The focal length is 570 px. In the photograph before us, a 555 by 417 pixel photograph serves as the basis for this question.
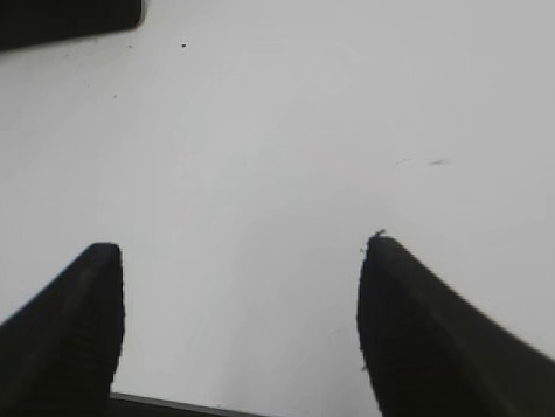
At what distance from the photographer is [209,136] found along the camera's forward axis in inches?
16.09

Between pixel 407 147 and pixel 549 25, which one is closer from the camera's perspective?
pixel 407 147

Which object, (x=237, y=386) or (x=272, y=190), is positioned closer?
(x=237, y=386)

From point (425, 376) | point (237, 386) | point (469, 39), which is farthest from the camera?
point (469, 39)

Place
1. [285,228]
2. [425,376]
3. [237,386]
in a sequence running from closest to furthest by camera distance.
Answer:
1. [425,376]
2. [237,386]
3. [285,228]

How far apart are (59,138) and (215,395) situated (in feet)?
0.70

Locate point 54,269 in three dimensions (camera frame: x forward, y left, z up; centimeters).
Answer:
(35.7, 13.9, -3.8)

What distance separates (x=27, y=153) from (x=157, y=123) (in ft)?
0.31

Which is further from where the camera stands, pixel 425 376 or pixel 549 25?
pixel 549 25

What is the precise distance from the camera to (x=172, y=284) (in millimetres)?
354

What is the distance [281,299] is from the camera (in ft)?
1.15

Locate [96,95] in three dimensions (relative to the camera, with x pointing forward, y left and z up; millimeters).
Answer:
(425, 137, 86)

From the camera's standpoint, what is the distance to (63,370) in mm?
85

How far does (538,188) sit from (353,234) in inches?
5.09

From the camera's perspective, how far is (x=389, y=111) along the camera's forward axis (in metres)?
0.42

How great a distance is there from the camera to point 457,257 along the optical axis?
14.48 inches

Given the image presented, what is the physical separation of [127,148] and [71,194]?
0.164ft

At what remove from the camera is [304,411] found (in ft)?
1.05

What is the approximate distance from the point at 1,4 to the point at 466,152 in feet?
1.16

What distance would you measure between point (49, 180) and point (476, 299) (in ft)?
0.94

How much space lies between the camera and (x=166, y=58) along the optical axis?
1.457 ft

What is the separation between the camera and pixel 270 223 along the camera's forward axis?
376 mm

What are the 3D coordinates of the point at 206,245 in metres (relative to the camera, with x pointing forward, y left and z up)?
(0.367, 0.046, -0.024)
